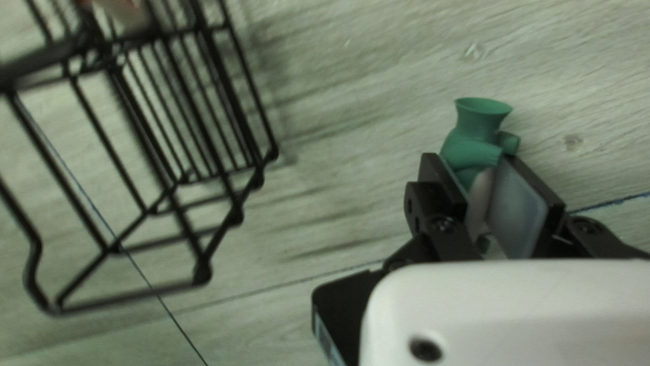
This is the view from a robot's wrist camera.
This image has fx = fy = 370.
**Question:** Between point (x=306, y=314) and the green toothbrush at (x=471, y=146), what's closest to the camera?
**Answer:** green toothbrush at (x=471, y=146)

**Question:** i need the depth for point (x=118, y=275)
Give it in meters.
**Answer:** 0.240

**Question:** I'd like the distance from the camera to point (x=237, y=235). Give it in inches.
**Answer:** 8.5

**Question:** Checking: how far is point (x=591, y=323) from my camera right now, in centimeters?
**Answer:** 6.8

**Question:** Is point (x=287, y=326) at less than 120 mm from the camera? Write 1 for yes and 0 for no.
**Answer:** 0

